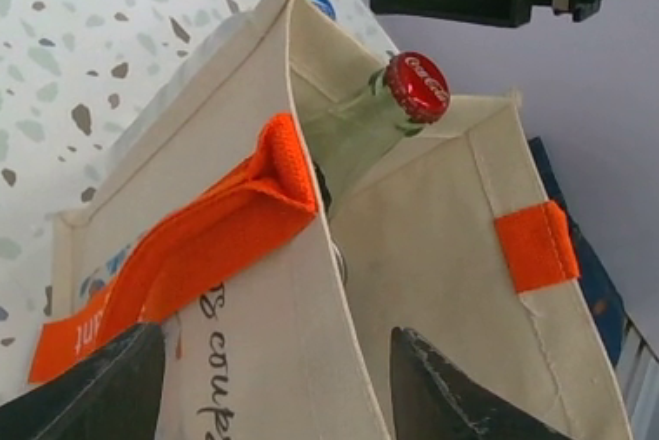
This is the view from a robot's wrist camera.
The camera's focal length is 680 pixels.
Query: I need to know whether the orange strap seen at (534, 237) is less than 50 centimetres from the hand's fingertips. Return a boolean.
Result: true
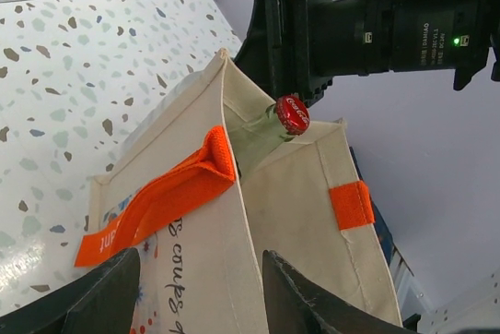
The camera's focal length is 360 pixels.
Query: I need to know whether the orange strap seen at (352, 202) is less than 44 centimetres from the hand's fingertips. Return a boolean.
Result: true
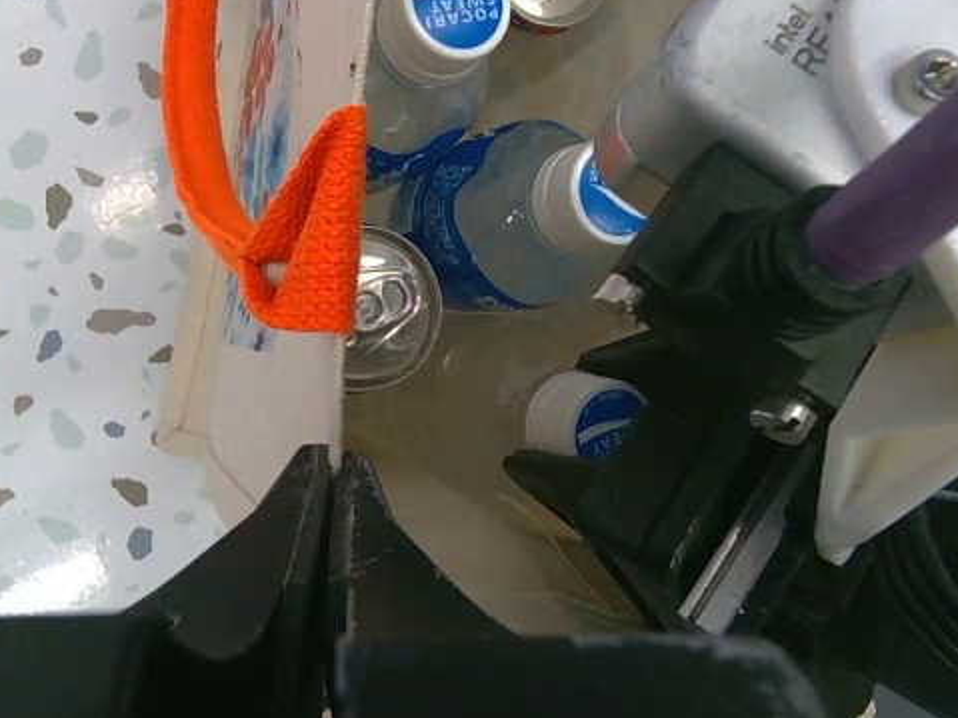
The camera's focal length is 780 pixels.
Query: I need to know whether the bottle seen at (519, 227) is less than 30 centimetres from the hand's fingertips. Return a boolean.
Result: true
